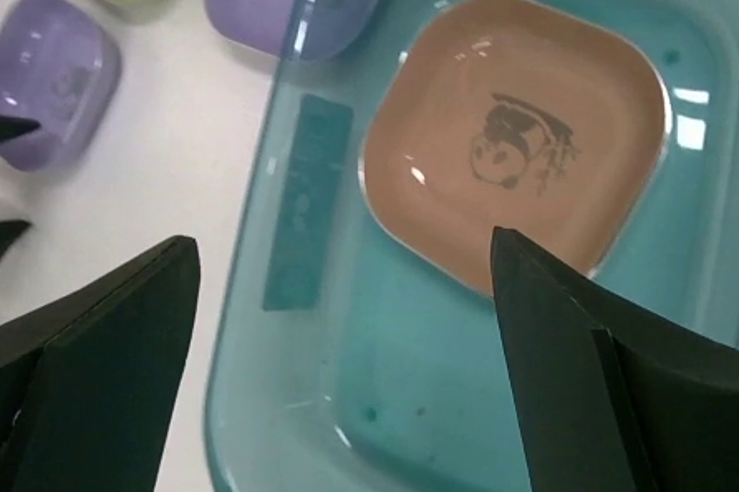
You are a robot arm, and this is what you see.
(1) Not the length, the width: how wide is the brown plate at (x=521, y=120), in inches? A rough figure will do.
Solution: 6 inches
